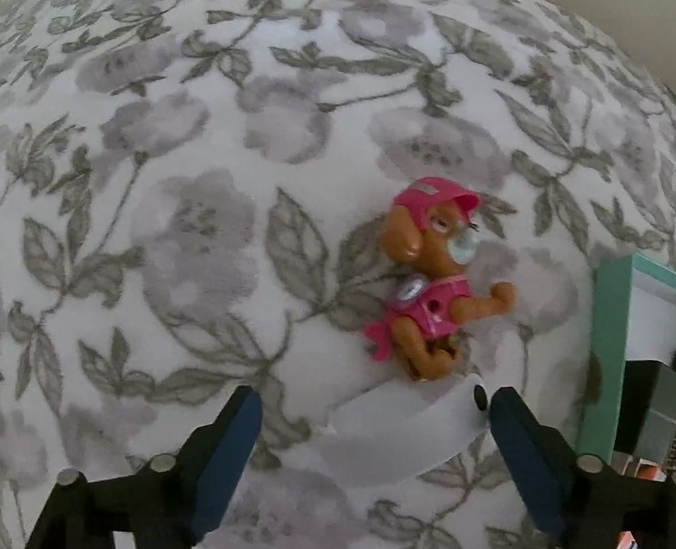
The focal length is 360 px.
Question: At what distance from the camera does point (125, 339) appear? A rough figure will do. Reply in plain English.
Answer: I'd estimate 14 centimetres.

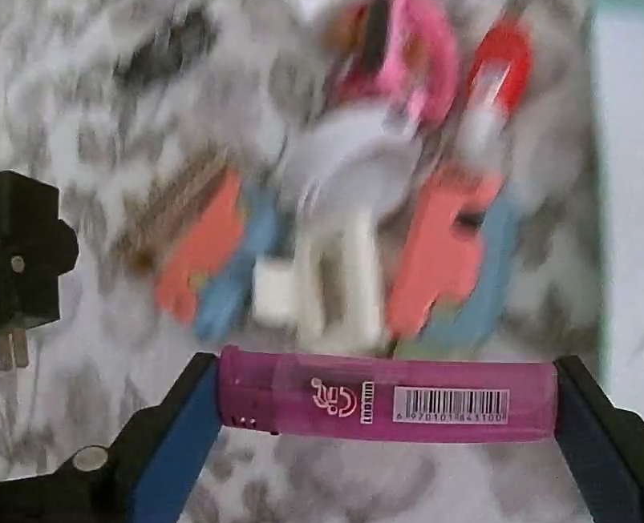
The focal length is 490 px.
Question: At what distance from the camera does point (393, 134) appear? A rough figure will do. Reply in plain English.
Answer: I'd estimate 17 centimetres.

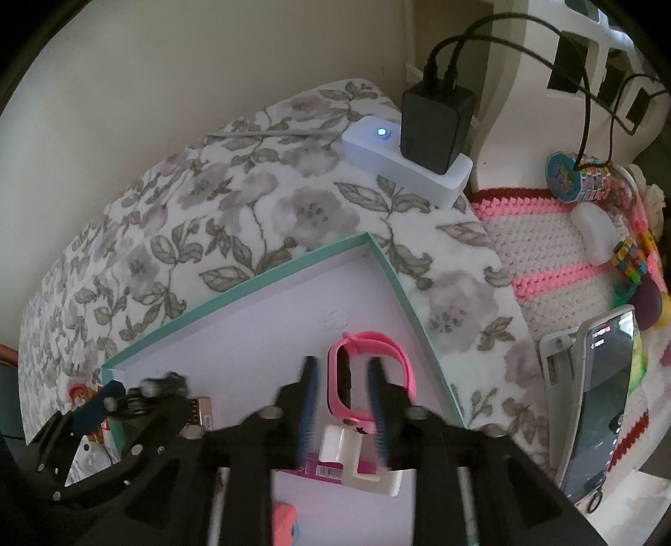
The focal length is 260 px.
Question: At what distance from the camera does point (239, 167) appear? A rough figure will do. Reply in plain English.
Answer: I'd estimate 25 centimetres.

